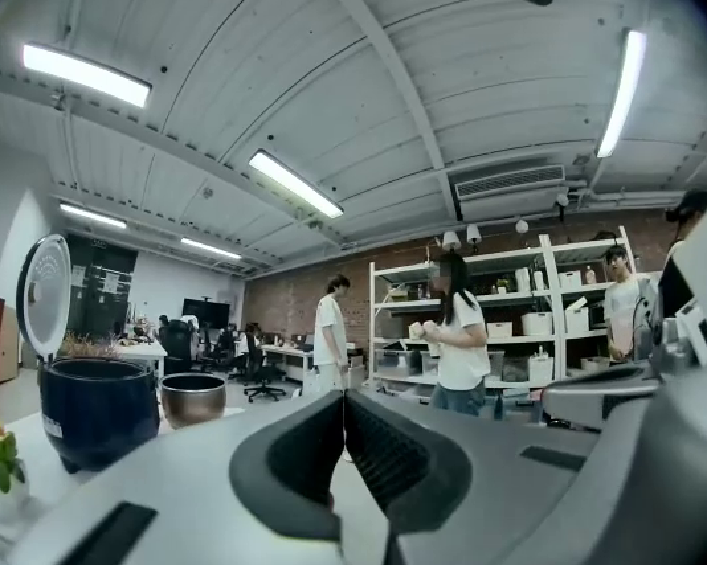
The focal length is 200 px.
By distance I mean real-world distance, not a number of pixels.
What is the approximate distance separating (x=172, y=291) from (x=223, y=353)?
1960 mm

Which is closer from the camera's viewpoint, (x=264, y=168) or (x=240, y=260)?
(x=264, y=168)

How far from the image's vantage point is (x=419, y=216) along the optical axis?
9.914ft

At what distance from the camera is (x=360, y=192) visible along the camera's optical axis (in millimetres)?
2528

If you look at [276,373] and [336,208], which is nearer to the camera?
[336,208]

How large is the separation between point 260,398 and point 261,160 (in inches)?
118.37

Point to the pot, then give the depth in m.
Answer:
(192, 398), 0.417 m

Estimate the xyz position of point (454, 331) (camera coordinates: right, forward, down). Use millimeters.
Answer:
(550, 1007, 260)

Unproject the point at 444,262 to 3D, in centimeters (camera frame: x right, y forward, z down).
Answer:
(54.1, 114.6, -12.1)

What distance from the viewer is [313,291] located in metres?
3.862

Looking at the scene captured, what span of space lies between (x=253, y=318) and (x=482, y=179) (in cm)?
526.8

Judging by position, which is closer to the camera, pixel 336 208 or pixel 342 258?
pixel 336 208

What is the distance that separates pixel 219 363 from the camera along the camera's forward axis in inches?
143.79

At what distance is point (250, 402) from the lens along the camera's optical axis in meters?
2.296

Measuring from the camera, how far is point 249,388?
2685 millimetres

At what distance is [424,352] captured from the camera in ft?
6.794

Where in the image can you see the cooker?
(95, 410)

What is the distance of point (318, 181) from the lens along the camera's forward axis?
230.7 cm

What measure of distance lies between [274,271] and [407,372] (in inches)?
140.90
